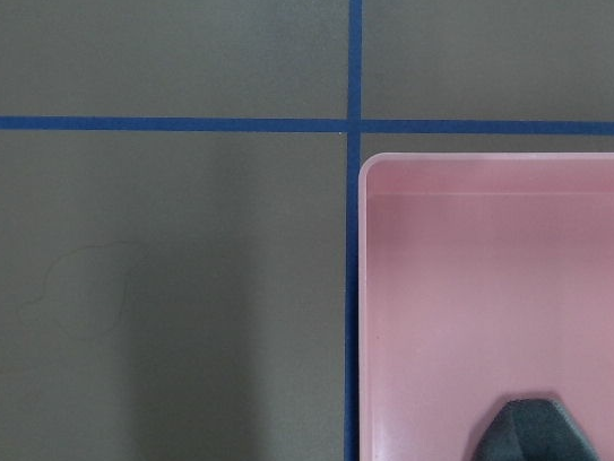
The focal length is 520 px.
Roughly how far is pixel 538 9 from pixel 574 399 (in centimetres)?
29.6

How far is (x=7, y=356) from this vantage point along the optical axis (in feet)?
1.287

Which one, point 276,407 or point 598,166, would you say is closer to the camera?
point 598,166

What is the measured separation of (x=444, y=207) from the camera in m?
0.392

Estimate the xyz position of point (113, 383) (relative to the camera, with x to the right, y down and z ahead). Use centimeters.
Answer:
(-14.4, 11.4, 39.1)

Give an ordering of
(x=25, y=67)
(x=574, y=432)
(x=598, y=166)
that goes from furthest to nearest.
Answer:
(x=25, y=67) → (x=574, y=432) → (x=598, y=166)

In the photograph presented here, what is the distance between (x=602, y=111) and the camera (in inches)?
15.57

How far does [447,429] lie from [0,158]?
392 millimetres

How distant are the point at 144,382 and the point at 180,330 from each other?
0.153ft

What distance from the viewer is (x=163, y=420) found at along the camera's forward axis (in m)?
0.389

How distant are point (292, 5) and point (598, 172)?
0.249 m

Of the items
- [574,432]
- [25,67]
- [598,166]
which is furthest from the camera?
[25,67]

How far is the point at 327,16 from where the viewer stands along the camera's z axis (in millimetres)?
400

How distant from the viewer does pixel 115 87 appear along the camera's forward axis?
0.400 m

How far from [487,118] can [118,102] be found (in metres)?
0.282

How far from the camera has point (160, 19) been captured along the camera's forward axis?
0.402 metres

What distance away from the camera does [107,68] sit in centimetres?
40.1

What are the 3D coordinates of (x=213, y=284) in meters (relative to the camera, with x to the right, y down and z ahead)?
(-0.070, 0.040, 0.393)

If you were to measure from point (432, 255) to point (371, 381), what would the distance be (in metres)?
0.104

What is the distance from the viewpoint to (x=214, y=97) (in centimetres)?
39.9

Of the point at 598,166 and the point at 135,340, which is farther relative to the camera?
the point at 135,340

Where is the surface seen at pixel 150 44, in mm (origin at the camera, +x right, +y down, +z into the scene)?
(-119, -142, 401)
